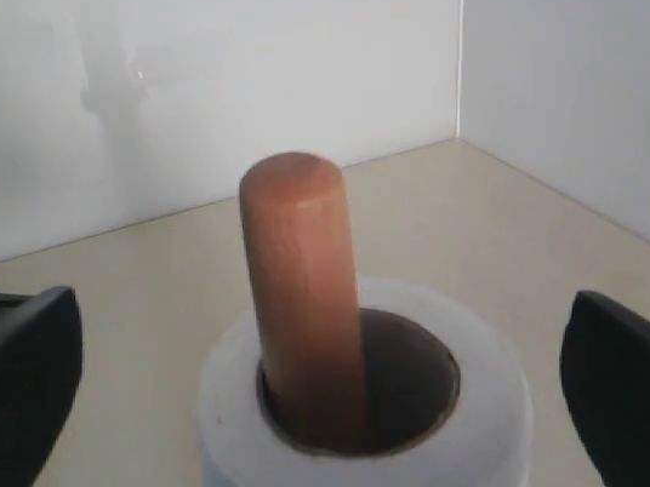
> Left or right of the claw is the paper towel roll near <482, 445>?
Right.
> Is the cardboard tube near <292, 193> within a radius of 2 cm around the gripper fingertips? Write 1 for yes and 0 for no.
0
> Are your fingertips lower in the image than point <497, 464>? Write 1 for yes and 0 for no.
0.
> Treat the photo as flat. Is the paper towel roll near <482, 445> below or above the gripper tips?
Below.
